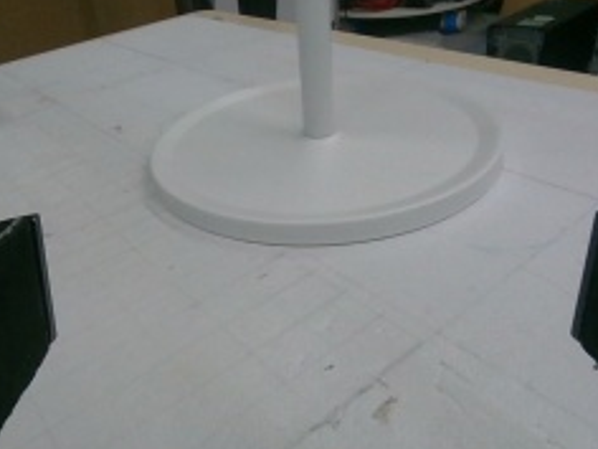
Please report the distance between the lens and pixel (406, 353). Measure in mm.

195 mm

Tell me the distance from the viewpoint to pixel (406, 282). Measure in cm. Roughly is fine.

23 cm

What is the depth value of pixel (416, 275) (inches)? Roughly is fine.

9 in

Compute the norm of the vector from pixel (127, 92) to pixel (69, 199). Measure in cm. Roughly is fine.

19 cm

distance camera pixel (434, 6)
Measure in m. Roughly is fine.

2.76 m

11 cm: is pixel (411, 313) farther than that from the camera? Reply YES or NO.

YES

